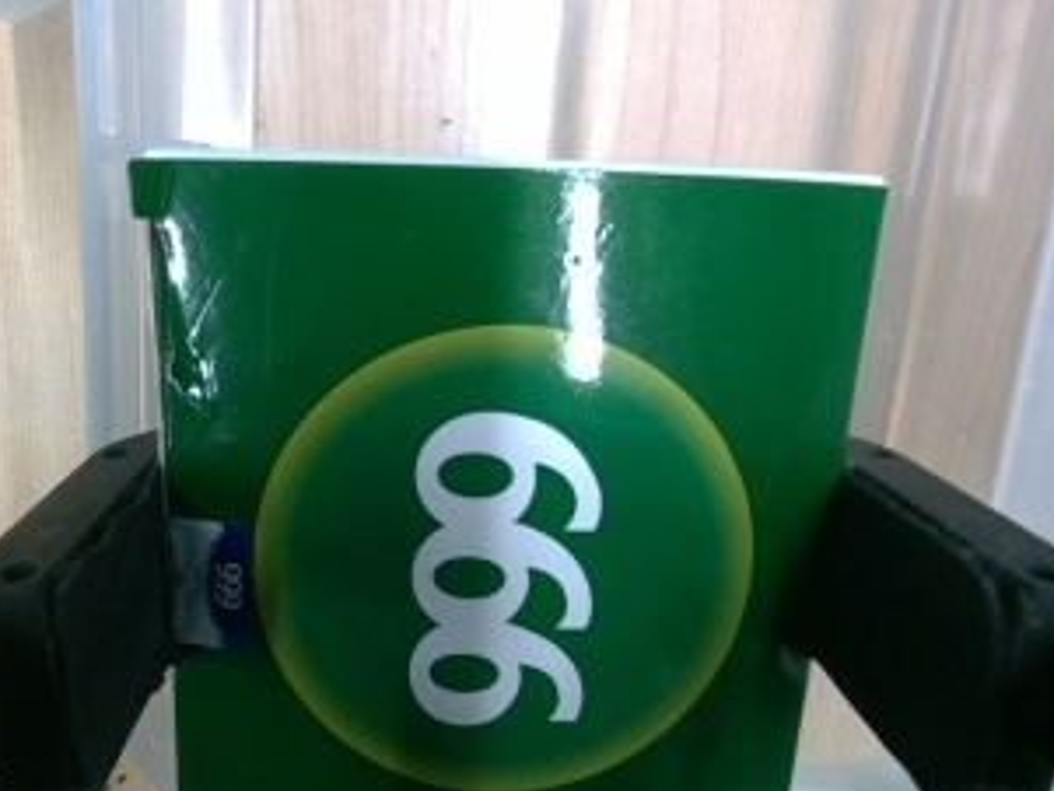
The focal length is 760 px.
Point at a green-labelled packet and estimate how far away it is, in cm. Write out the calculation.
Pixel: (509, 362)
Opposite edges: (173, 497), (828, 497)
Apparent span = 828 - 173 = 655 px
True span ≈ 7.1 cm
Distance = focal length · true span / apparent span = 760 · 7.1 / 655 = 8.2 cm
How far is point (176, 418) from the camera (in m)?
0.08
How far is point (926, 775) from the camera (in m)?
0.07
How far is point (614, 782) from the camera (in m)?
0.09
